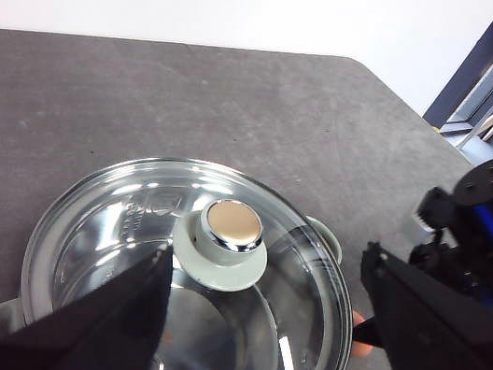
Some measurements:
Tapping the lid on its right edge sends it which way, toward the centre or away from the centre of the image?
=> Away from the centre.
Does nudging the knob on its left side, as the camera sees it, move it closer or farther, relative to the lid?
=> Farther.
